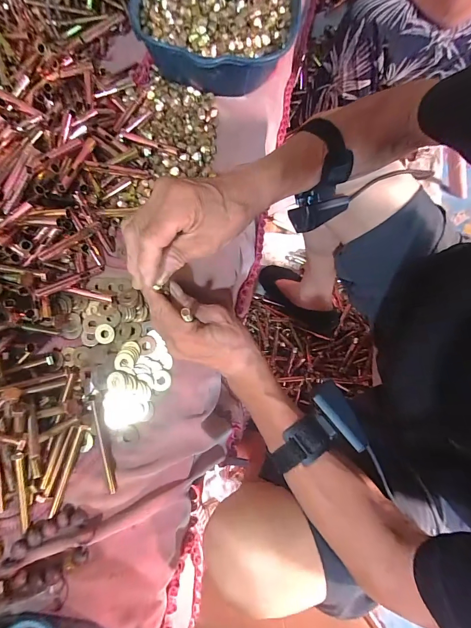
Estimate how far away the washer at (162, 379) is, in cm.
38.3
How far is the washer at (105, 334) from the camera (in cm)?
39.6
